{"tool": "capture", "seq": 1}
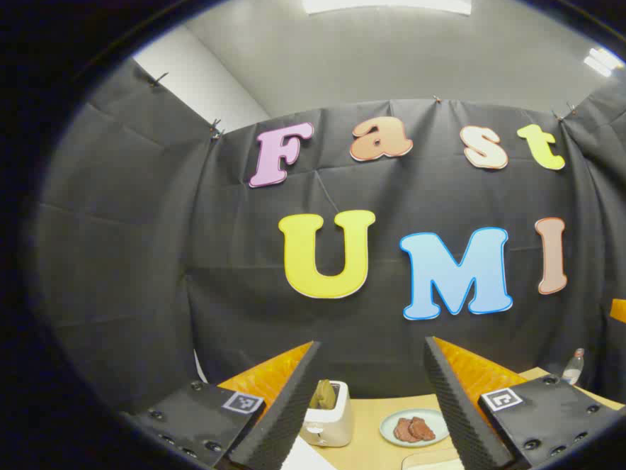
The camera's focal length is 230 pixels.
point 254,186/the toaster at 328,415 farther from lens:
Point 254,186.
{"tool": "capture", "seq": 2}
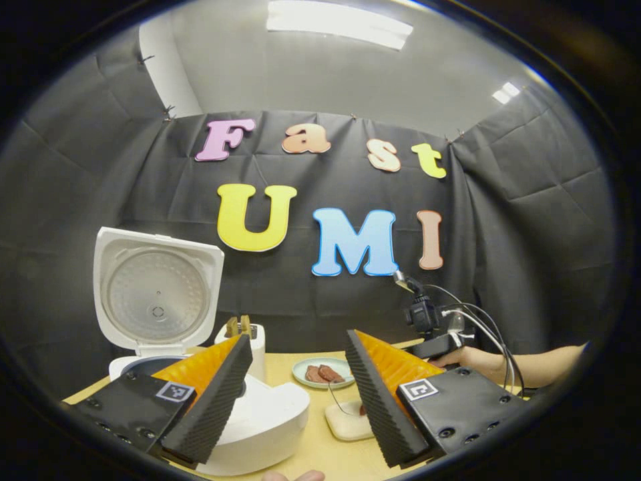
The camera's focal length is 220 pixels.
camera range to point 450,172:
105.9 cm.
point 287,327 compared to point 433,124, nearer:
Point 287,327.
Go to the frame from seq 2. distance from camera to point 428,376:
7.5 cm.
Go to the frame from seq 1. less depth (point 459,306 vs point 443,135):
Point 459,306.
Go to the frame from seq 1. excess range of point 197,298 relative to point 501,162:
30.3 cm.
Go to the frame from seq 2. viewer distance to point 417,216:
96.2 cm.
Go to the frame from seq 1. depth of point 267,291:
78.7 cm.
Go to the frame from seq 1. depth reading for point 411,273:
64.0 cm.
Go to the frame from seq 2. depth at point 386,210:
93.8 cm.
